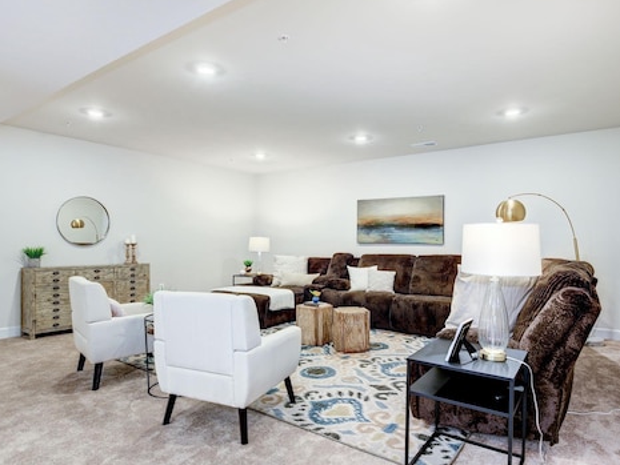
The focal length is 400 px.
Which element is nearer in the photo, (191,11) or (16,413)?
(191,11)

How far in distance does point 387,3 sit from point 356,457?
2477 mm

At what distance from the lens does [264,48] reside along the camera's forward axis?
275 cm

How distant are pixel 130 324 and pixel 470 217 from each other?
14.7 feet

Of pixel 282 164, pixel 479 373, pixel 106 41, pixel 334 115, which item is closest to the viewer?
pixel 479 373

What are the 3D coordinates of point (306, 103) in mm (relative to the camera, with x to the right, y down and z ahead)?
(-33, -1240, 3820)

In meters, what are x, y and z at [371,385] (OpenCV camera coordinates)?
(0.49, 1.21, 3.10)

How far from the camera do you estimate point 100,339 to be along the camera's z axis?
304cm

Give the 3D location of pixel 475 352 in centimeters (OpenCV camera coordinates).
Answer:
(85, 62, 201)

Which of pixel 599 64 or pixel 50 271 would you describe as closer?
pixel 599 64

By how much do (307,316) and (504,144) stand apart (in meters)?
3.52

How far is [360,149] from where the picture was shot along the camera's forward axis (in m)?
5.76

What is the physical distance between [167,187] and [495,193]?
4879 mm

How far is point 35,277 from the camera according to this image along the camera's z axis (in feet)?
15.0

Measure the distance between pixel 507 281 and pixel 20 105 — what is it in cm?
399

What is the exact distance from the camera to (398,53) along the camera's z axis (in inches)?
110

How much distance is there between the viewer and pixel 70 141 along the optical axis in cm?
528

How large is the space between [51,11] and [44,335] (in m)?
4.10

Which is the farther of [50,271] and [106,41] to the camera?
[50,271]

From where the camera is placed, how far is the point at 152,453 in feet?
7.05

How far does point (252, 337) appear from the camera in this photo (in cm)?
224

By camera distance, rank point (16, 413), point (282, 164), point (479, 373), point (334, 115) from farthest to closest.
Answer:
point (282, 164) > point (334, 115) > point (16, 413) > point (479, 373)

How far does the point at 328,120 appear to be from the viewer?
437 cm
